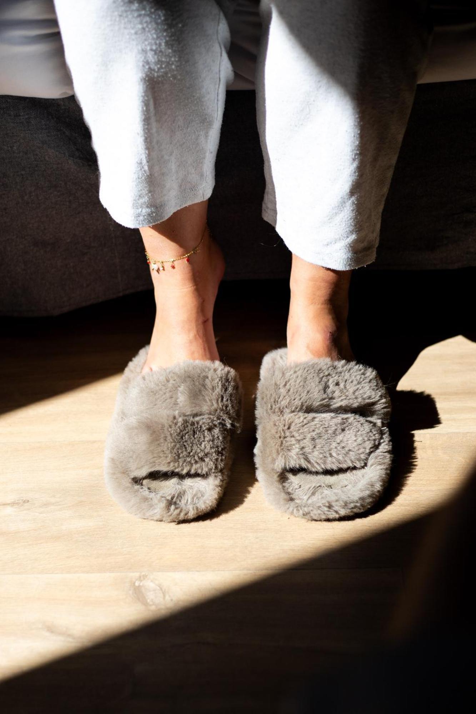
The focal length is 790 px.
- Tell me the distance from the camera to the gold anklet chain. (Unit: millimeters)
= 793
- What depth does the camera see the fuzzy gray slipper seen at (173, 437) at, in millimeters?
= 751
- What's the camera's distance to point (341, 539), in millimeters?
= 734
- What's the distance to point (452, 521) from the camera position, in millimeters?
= 747
